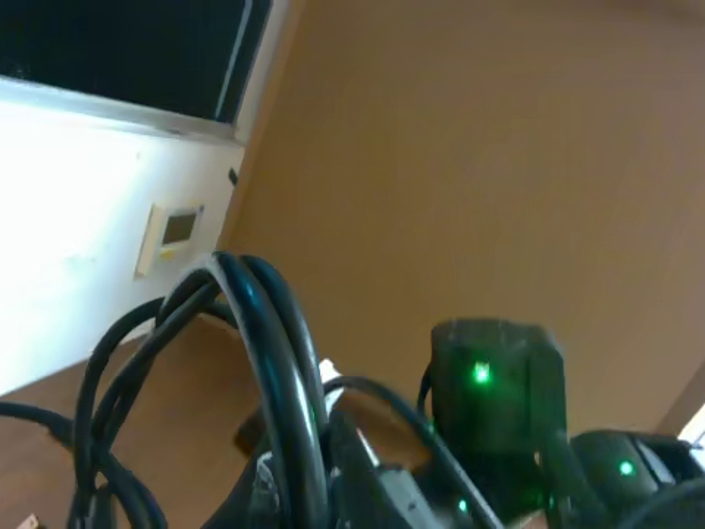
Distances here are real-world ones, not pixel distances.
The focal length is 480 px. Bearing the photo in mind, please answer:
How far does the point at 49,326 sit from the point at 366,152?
0.58 metres

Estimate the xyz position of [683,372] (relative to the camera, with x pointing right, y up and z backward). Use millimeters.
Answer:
(501, -164, -750)

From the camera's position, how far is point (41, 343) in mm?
616

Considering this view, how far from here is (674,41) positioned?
69.3 centimetres

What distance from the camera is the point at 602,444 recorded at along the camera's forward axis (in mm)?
284

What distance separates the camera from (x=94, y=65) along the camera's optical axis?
58.2 cm

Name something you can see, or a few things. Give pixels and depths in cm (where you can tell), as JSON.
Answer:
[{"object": "cables", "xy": [276, 338]}, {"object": "wall plate", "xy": [176, 228], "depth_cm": 79.3}]

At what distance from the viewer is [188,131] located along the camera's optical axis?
770mm

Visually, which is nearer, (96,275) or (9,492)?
(9,492)

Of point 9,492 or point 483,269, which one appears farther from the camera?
point 483,269

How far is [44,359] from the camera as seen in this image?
635 mm

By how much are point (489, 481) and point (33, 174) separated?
0.54m

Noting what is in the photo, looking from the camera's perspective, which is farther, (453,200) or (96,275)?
(453,200)

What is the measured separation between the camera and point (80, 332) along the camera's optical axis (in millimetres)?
680

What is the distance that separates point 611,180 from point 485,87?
241mm

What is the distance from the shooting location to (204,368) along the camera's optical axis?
0.83m

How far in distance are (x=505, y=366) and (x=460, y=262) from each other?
0.60m

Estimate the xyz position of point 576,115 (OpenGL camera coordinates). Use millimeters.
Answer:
(341, 228, -748)
